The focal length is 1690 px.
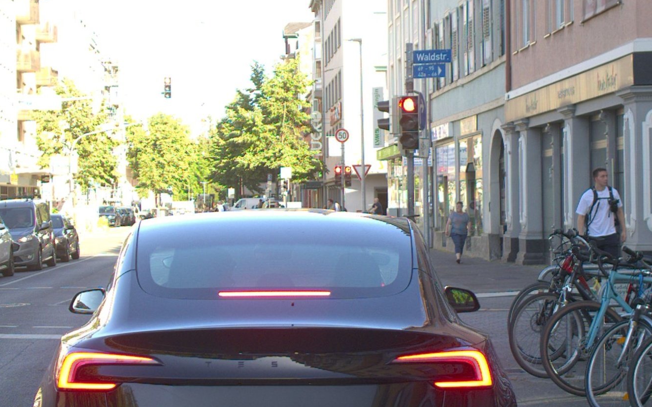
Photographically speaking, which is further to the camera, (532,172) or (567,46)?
(532,172)

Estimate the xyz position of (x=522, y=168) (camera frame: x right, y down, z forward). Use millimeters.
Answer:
(4540, -821, 39333)

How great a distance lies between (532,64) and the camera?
127 feet

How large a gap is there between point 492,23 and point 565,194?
9029mm

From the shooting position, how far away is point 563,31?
35267mm

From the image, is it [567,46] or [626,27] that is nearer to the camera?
[626,27]

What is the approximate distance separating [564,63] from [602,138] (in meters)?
3.03

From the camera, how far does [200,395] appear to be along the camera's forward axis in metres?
5.68

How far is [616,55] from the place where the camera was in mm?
29775

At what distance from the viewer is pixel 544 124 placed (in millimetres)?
37304

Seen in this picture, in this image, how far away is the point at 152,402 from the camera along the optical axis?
569 cm

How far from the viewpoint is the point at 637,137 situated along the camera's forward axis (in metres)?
30.2

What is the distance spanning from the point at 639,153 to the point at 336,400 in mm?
22849

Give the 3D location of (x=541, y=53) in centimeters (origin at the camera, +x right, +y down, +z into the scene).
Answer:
(477, -329, 3756)

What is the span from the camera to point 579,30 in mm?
33305

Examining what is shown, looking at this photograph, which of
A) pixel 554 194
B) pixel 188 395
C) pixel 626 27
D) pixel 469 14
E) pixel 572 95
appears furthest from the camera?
pixel 469 14

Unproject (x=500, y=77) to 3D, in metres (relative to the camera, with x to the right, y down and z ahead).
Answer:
(4.48, -3.23, 43.59)

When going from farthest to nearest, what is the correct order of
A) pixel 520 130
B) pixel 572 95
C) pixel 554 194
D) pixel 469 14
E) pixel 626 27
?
pixel 469 14 > pixel 520 130 > pixel 554 194 > pixel 572 95 > pixel 626 27

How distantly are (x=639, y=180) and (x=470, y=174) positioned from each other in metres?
21.4

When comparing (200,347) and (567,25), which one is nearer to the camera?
(200,347)

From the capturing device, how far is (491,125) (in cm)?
4523

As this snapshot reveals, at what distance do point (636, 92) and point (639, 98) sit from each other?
329mm

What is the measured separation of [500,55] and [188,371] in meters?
37.5
